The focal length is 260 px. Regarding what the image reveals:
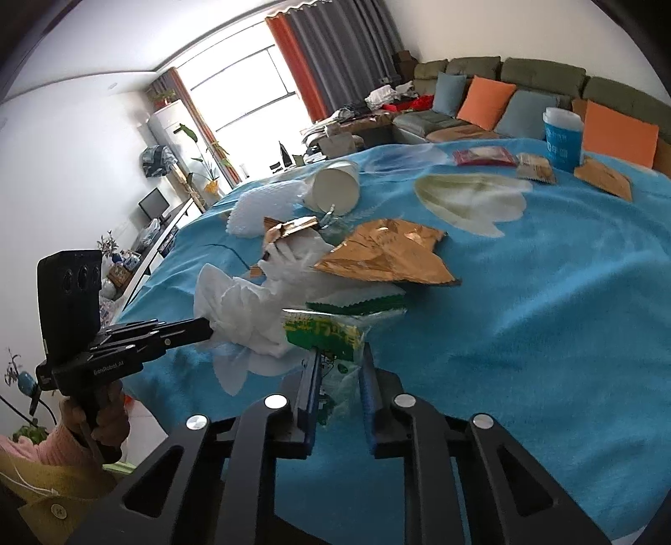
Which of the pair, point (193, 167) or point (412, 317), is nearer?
point (412, 317)

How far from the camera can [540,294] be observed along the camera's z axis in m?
0.12

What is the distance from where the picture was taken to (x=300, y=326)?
0.415ft

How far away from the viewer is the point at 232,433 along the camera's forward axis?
0.215 ft

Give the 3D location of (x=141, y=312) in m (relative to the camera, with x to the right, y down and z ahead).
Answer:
(-0.273, 0.029, 0.280)

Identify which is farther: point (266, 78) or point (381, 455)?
point (266, 78)

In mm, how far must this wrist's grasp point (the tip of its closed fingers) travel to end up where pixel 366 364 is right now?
33

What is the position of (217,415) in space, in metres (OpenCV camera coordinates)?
(-0.079, 0.081, 0.141)

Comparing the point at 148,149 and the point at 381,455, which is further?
the point at 148,149

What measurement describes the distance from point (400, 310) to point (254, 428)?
105mm

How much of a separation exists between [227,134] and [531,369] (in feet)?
13.86

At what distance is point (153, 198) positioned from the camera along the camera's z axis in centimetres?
211.3

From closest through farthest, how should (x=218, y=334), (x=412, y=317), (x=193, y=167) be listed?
(x=412, y=317), (x=218, y=334), (x=193, y=167)

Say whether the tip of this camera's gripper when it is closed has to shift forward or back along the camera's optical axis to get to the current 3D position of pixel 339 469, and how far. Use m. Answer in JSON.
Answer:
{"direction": "back", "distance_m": 0.028}

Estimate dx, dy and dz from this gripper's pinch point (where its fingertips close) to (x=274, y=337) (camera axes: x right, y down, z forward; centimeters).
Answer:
(-4.2, -0.7, 2.8)

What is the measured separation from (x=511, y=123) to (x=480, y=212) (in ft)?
4.52

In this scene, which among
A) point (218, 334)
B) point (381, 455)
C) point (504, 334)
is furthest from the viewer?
point (218, 334)

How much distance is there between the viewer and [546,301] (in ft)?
0.37

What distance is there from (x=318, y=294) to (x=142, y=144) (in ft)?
11.49

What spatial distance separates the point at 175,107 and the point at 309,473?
376.4 cm

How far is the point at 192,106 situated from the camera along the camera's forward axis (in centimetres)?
234.3

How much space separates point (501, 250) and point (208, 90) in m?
4.17

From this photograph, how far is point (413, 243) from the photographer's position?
0.15 m

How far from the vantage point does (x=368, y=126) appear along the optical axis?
186.6 cm

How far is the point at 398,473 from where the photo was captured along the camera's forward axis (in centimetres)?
9.1

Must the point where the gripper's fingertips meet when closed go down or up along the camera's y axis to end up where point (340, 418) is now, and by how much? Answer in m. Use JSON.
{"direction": "down", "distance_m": 0.028}

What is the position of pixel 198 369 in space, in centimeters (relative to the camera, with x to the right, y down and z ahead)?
(-10.8, 6.0, 17.2)
